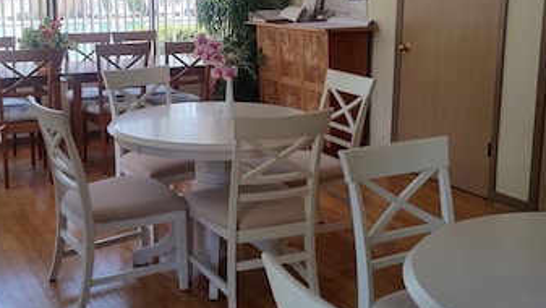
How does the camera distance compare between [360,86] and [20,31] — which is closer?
[360,86]

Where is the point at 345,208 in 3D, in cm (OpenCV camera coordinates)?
(44, 33, 442)

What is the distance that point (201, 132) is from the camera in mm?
3204

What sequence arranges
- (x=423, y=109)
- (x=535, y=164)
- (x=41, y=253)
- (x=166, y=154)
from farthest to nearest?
(x=423, y=109) > (x=535, y=164) > (x=41, y=253) > (x=166, y=154)

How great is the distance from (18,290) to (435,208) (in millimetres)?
2495

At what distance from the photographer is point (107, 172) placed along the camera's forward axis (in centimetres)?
501

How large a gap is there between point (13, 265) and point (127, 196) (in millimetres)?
836

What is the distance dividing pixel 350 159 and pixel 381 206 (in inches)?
92.8

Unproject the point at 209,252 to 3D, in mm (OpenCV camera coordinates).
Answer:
(-311, 474, 3446)

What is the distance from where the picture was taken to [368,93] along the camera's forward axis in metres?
3.62

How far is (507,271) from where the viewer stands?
1765 millimetres

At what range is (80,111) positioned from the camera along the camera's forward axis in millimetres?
5083

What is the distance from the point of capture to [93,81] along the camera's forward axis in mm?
5167

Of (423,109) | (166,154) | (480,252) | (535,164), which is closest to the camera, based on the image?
(480,252)

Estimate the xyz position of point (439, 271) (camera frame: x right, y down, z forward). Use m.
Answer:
(0.39, 0.28, 1.75)

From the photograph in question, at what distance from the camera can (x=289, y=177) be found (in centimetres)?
291

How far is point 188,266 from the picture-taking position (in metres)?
3.29

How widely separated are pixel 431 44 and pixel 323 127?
2.26 metres

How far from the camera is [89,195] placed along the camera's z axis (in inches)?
118

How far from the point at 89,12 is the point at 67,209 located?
329cm

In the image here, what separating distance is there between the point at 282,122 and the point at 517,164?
7.14ft

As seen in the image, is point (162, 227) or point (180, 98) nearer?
point (162, 227)

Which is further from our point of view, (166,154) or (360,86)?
(360,86)
